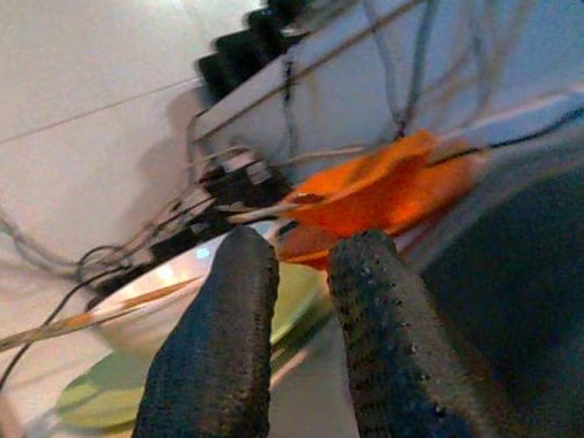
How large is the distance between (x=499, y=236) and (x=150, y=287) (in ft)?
0.993

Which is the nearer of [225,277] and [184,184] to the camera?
[225,277]

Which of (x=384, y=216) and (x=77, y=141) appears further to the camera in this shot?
(x=77, y=141)

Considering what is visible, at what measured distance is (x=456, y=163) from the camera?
465 millimetres

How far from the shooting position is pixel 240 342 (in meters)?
0.066

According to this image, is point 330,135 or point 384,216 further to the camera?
point 330,135

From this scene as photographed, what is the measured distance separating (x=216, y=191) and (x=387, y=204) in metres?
0.433

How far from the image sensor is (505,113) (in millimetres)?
509

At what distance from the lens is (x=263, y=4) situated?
30.04 inches

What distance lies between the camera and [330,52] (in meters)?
0.627

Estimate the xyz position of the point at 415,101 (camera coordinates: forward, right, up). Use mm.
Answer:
(575, 154, 146)

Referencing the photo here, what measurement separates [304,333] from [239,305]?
244 millimetres

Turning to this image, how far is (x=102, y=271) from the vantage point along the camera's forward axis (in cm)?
83.7

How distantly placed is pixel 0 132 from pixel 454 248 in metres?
0.776

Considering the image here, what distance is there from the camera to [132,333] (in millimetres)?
274

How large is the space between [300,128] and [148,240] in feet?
1.229

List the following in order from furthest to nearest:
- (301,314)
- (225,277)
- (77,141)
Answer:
(77,141) → (301,314) → (225,277)

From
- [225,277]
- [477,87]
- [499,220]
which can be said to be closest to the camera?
[225,277]

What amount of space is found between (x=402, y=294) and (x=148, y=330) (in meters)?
0.233

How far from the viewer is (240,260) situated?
86 mm

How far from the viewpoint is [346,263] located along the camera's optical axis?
0.290ft

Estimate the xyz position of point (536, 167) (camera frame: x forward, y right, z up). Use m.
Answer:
(0.414, 0.218, 0.046)

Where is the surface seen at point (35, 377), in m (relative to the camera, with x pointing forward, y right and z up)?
(0.532, -0.303, -0.187)
